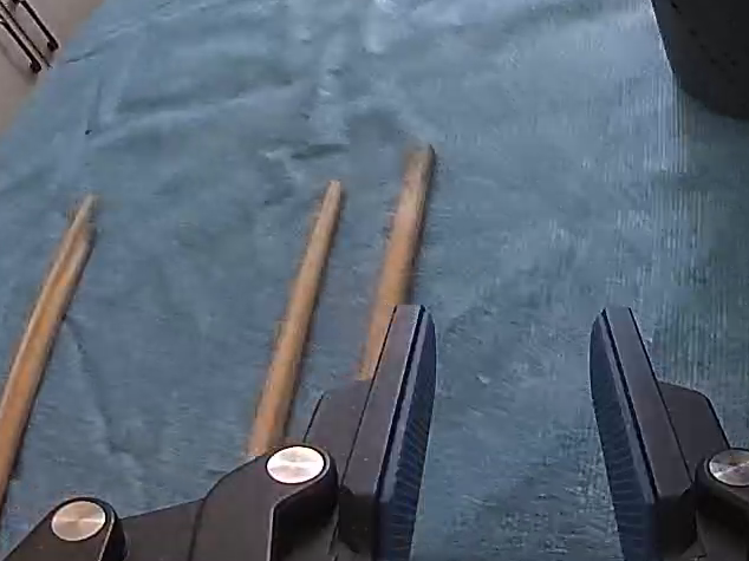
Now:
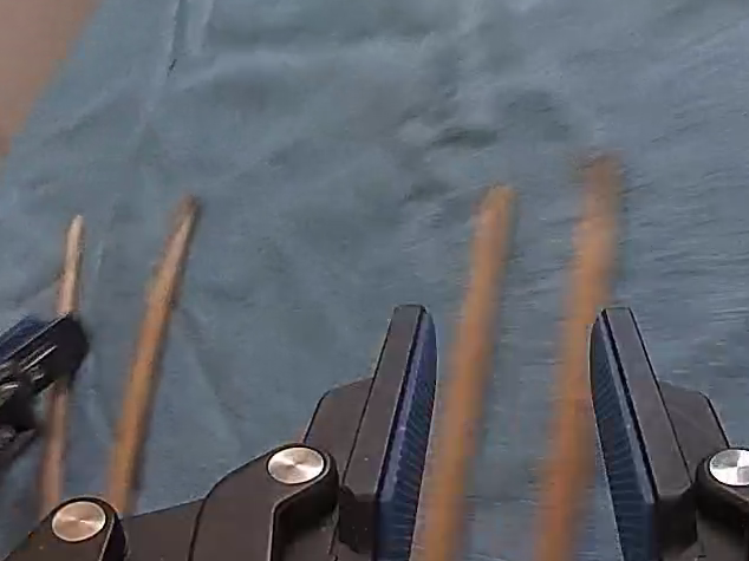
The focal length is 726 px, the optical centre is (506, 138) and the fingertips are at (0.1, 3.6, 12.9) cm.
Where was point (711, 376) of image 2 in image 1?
[514, 307]
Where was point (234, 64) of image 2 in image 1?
[138, 124]
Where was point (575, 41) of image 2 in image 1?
[416, 68]
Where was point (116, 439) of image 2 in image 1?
[3, 436]
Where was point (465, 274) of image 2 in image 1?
[304, 254]
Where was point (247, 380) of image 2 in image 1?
[119, 371]
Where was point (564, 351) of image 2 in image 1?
[378, 305]
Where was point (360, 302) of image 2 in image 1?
[220, 291]
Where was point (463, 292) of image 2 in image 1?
[300, 268]
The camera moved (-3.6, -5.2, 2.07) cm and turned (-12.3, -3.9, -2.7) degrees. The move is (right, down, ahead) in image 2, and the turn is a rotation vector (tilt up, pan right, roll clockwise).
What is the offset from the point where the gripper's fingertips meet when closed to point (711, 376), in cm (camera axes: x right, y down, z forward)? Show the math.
Same point in image 1: (514, 307)
Lens distortion: large, but it mostly cancels out here
With the camera's turn undone = (514, 307) rotated by (12.3, 3.9, 2.7) degrees = (559, 150)
Parallax in y = 150 - 376 = -226 px
Pixels from centre = 150 - 138 = 12 px
Depth = (focal length × move down - pixels from centre × move ahead) / parallax = (726 × (-5.2) - 12 × 2.07) / (-226) = (-3775.2 - 24.84) / (-226) = -3800.04 / (-226) = 16.8 cm
Right of the camera ≈ 5.1 cm
Down from the camera ≈ 5.9 cm
From the fingertips = (right, down, depth) - fingertips = (5.1, 5.9, 16.8) - (0.1, 3.6, 12.9) = (5.0, 2.3, 3.9) cm
Between the fingers? no
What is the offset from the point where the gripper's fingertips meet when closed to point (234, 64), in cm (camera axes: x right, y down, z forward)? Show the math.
Same point in image 1: (138, 124)
Lens distortion: large, but it mostly cancels out here
With the camera's turn undone = (138, 124) rotated by (12.3, 3.9, 2.7) degrees = (193, -48)
Parallax in y = -48 - 64 = -112 px
Pixels from centre = -48 - 138 = -186 px
Depth = (focal length × move down - pixels from centre × move ahead) / parallax = (726 × (-5.2) - (-186) × 2.07) / (-112) = (-3775.2 - (-385.02)) / (-112) = -3390.18 / (-112) = 30.3 cm
Right of the camera ≈ -12.0 cm
Down from the camera ≈ -3.3 cm
From the fingertips = (right, down, depth) - fingertips = (-12.0, -3.3, 30.3) - (0.1, 3.6, 12.9) = (-12.1, -6.9, 17.4) cm
Between the fingers? no
